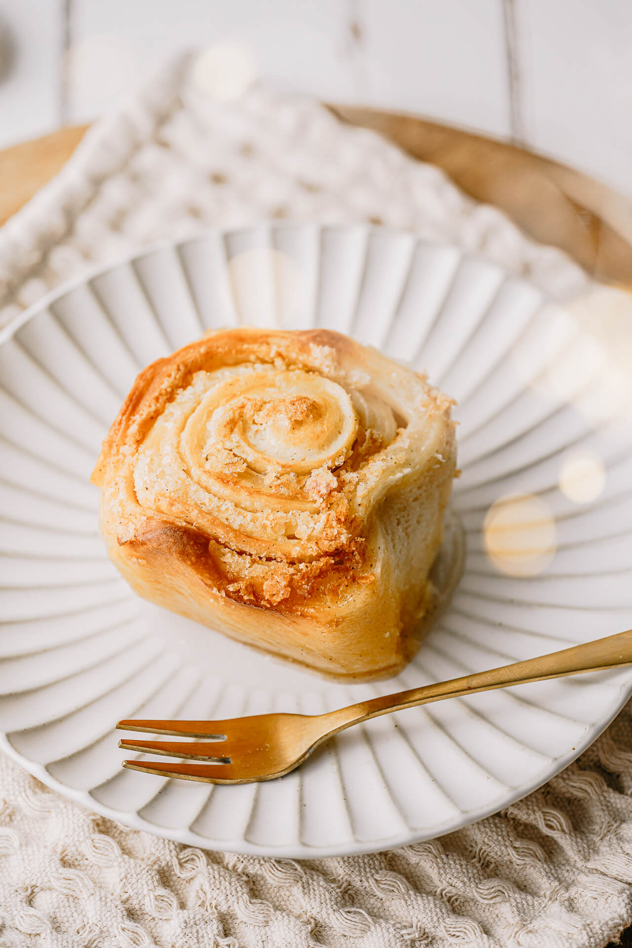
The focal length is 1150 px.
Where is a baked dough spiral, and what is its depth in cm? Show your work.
Pixel: (283, 494)
Edge pixels: (127, 397), (428, 588)
Size in pixels = √((428 - 127)² + (588 - 397)²) = 356 px
Actual size ≈ 8.3 cm
Depth = focal length × actual size / size in pixels = 1150 × 8.3 / 356 = 26.8 cm
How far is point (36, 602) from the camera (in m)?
0.282
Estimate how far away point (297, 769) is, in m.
0.255
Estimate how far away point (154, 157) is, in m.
0.377
